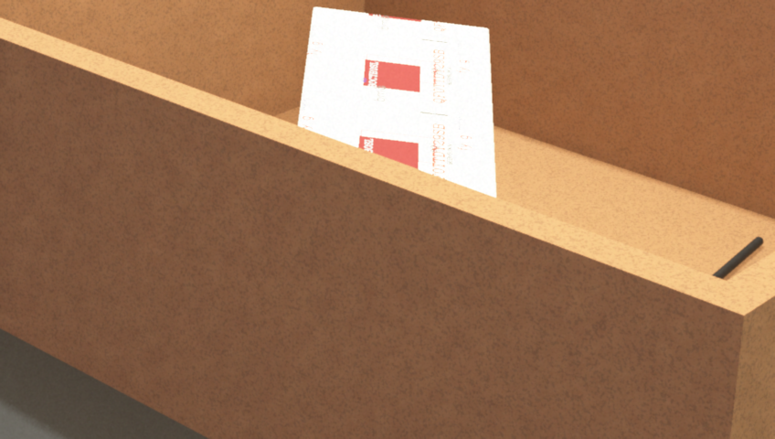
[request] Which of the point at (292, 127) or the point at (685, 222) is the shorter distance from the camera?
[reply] the point at (292, 127)
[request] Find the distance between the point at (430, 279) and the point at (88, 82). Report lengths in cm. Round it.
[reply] ~15 centimetres
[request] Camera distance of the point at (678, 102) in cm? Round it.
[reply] ~80 centimetres
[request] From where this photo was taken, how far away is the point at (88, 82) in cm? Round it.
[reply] ~60 centimetres
